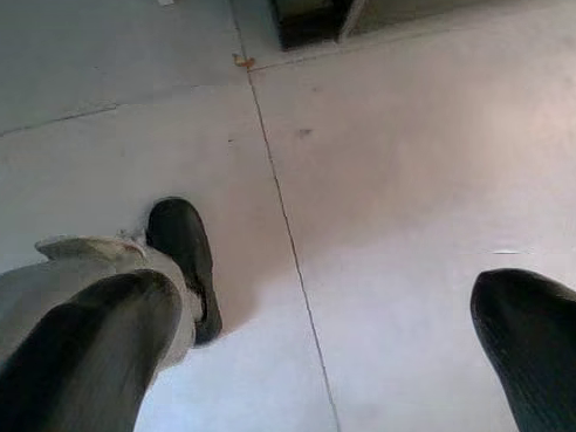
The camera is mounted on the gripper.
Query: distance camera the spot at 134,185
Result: Roughly 631 millimetres from the viewpoint.
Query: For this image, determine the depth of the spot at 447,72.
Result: Its depth is about 632 millimetres.
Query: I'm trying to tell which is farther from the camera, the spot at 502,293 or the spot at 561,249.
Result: The spot at 561,249 lies farther out.
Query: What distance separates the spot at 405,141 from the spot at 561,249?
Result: My estimate is 280 millimetres.
